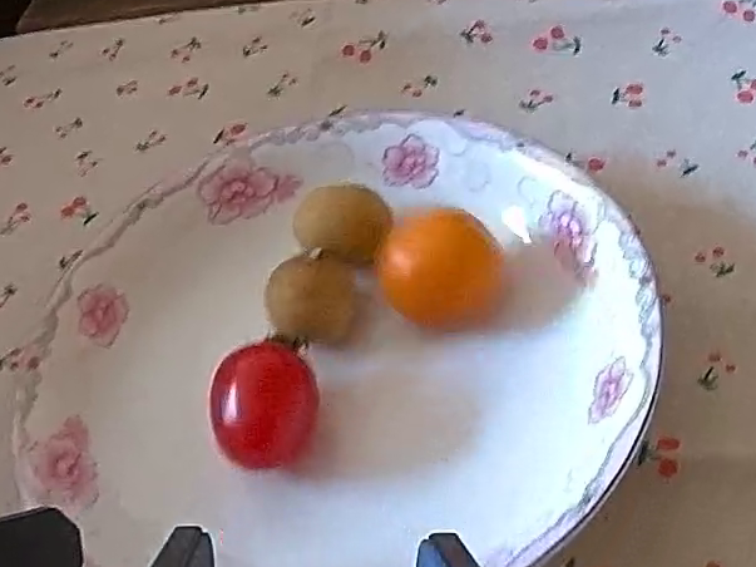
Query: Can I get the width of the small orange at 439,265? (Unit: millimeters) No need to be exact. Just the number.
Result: 37
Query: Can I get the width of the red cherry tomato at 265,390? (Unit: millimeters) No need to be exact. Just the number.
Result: 30
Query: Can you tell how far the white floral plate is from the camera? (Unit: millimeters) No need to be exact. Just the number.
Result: 251
